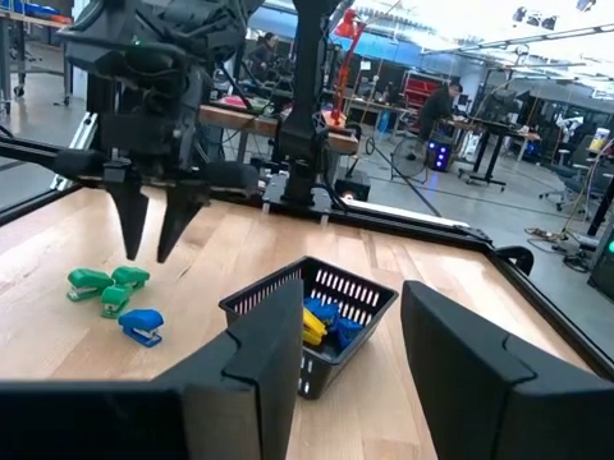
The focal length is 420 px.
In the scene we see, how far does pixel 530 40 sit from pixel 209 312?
203.72 inches

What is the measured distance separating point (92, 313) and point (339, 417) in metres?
0.239

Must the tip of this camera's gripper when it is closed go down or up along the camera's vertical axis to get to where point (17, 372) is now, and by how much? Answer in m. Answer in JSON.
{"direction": "down", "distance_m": 0.085}

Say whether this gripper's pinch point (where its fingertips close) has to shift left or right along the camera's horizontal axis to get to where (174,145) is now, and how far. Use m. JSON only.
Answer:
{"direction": "left", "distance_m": 0.130}

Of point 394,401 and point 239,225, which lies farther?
point 239,225

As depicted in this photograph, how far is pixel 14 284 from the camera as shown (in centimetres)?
40.0

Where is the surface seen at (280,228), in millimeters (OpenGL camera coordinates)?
(-43, 3, -683)

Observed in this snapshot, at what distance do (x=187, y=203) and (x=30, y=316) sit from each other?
0.164 metres

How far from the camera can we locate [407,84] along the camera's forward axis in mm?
4435

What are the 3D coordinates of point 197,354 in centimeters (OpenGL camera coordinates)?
(-1.7, -2.0, -6.6)

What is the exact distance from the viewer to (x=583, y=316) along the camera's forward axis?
8.052 feet

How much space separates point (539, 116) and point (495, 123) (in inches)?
22.47

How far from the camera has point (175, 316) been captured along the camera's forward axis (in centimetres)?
40.6

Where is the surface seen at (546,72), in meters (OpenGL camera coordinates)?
(2.642, 1.739, -4.463)

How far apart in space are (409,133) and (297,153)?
13.817 ft

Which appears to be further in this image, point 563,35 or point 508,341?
point 563,35

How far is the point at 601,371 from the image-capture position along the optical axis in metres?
0.450

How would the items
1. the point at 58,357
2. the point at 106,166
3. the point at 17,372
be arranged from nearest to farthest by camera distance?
1. the point at 17,372
2. the point at 58,357
3. the point at 106,166

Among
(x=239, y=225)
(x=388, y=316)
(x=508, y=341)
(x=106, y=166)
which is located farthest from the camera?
(x=239, y=225)

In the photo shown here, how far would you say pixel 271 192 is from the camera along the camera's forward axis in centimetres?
78.0

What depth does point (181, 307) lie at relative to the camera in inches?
16.60

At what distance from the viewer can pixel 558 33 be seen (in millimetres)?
4275

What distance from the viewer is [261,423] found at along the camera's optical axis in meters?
0.061

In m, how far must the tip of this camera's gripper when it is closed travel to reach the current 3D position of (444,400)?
0.036

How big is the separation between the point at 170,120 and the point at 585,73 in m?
5.237

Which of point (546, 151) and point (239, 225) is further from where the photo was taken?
point (546, 151)

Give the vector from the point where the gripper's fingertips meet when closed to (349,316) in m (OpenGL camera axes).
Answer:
(0.032, -0.073, -0.330)
